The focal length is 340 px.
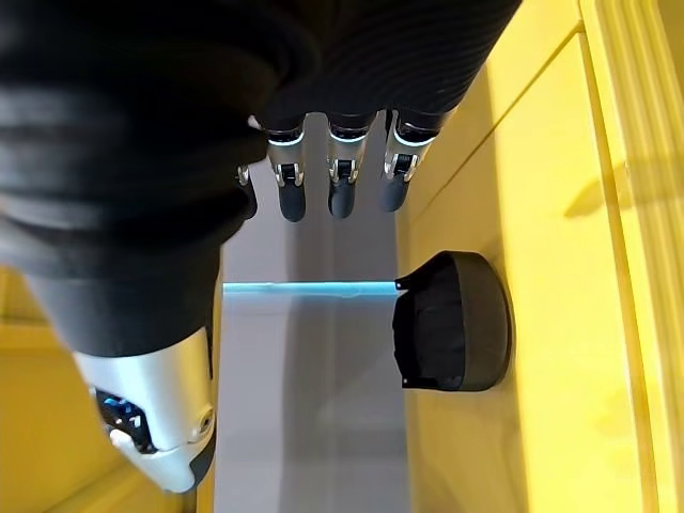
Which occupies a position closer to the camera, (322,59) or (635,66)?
(322,59)

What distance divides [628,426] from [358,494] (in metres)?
0.672

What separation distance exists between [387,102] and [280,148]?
7.6 cm

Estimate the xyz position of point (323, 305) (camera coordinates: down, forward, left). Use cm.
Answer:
(7.4, 76.5, 0.6)

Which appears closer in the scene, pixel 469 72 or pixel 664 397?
pixel 469 72

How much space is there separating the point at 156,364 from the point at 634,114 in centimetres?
18.1

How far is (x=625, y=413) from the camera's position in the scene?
0.422ft

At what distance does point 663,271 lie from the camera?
119 millimetres

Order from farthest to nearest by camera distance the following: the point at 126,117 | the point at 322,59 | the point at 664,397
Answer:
1. the point at 664,397
2. the point at 322,59
3. the point at 126,117

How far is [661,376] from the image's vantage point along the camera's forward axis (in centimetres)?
11.6

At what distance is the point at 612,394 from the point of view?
135 millimetres

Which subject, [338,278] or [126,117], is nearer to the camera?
[126,117]

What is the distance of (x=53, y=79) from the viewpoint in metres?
0.037

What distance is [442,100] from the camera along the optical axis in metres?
0.085

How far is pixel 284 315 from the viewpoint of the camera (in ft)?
2.518

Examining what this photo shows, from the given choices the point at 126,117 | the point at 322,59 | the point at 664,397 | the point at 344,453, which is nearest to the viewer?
the point at 126,117

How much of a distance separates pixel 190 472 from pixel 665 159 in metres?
0.189

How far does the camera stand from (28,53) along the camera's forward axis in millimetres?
36

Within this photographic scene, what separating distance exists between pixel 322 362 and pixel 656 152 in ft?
2.201

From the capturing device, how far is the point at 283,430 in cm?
71.7

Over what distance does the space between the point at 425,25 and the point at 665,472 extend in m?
0.158

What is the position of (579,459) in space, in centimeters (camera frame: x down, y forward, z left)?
(8.5, 15.3, -11.5)

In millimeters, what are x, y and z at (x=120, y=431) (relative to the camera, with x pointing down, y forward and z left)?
(35, 74, 45)
